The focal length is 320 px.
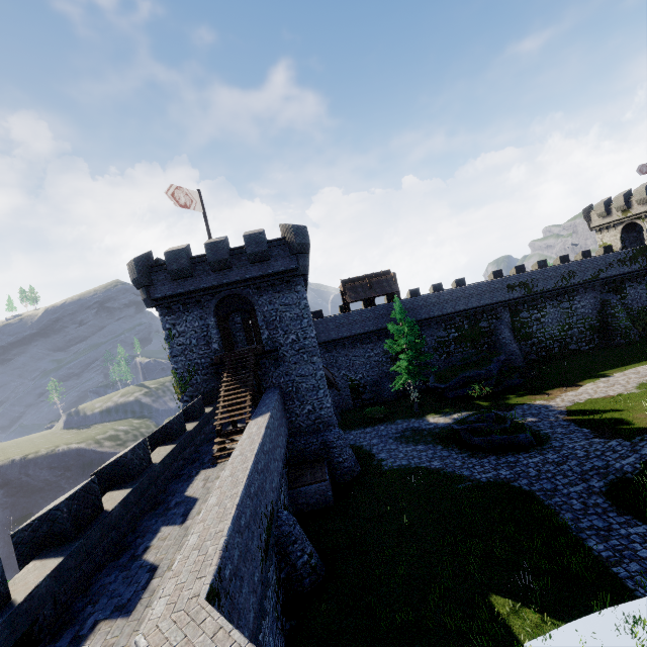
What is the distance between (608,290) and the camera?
37938 mm

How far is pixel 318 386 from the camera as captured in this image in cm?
2216

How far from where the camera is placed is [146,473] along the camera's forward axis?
1155cm

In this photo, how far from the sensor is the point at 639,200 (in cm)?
3744

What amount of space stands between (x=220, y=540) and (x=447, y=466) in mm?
16562

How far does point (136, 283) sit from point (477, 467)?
23759 millimetres

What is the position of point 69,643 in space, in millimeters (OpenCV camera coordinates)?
(-5066, 6375, 6445)

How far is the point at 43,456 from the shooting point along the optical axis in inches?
2953

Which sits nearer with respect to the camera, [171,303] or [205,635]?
[205,635]

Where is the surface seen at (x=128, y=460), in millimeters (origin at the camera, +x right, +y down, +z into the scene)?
(-6711, 4724, 11156)

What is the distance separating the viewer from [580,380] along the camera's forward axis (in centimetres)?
2862

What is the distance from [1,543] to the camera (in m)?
68.3

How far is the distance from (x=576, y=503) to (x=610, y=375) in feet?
64.5

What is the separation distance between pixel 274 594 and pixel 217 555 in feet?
22.3

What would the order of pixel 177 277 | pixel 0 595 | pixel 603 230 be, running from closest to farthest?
pixel 0 595 → pixel 177 277 → pixel 603 230

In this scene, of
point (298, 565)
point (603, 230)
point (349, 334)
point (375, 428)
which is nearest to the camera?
point (298, 565)

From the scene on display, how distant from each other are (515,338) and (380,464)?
25.4 m

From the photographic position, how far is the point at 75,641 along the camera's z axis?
6461 mm

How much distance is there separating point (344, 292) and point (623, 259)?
32594mm

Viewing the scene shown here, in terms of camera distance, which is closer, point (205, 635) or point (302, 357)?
point (205, 635)

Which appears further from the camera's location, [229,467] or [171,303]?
[171,303]

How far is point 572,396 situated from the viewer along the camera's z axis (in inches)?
1014

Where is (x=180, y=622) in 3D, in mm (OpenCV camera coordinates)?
(-2261, 4722, 5113)
